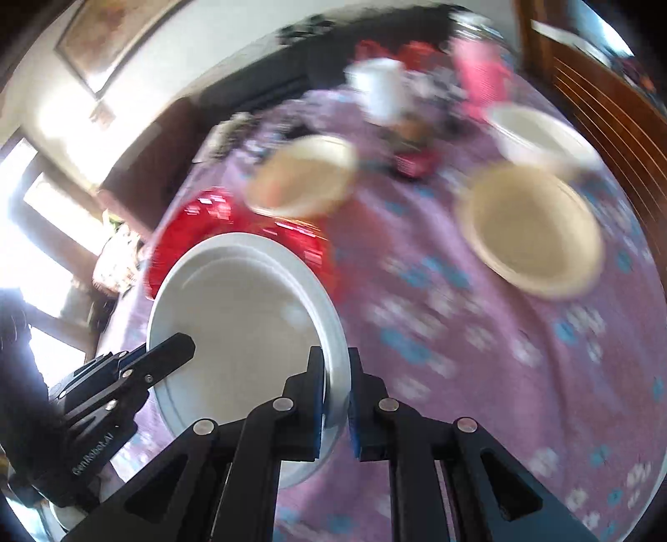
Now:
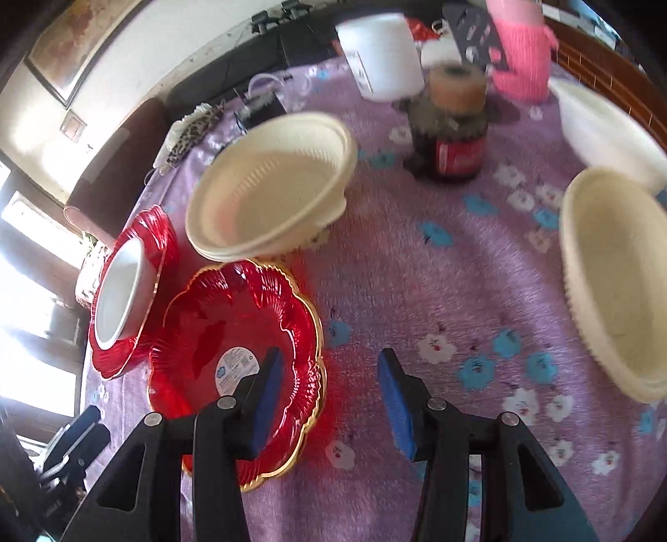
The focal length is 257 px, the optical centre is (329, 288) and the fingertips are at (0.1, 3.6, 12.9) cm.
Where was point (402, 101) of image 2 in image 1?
[386, 130]
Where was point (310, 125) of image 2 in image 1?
[330, 143]
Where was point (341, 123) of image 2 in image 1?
[350, 141]
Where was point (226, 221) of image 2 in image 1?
[273, 196]
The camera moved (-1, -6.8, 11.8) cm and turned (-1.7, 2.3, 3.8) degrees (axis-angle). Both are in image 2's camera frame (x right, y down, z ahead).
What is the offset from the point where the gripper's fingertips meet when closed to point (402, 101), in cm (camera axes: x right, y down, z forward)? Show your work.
Match in image 1: (386, 130)
Lens distortion: too large to triangulate
Depth ≈ 13.9 cm
Right of the camera ≈ 5.1 cm
Down from the camera ≈ -13.1 cm
Offset = (right, down, depth) - fingertips = (5.1, -13.1, 13.9) - (0.1, 3.6, 12.9) = (5.0, -16.7, 1.0) cm
Would the fingertips close on that exact spot? no
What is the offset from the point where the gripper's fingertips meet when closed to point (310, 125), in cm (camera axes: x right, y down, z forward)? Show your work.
Match in image 1: (330, 143)
Lens distortion: too large to triangulate
Depth ≈ 18.2 cm
Right of the camera ≈ -1.6 cm
Down from the camera ≈ -13.6 cm
Offset = (right, down, depth) - fingertips = (-1.6, -13.6, 18.2) - (0.1, 3.6, 12.9) = (-1.7, -17.2, 5.3) cm
Would the fingertips close on that exact spot? no
